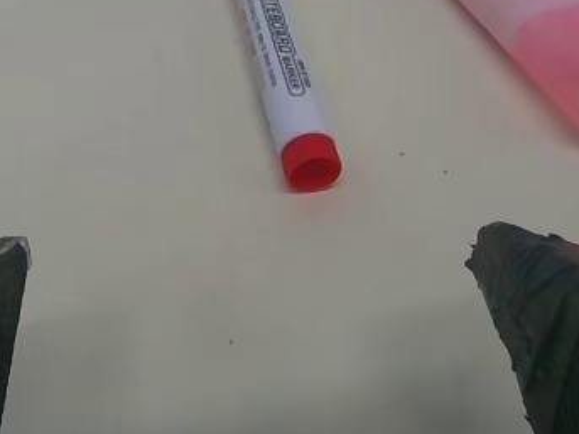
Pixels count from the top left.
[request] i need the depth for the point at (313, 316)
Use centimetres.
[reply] 13.4 cm
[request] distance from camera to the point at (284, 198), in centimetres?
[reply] 15.4 cm
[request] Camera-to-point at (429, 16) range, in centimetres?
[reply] 19.8 cm
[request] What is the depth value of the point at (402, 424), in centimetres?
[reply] 11.5 cm
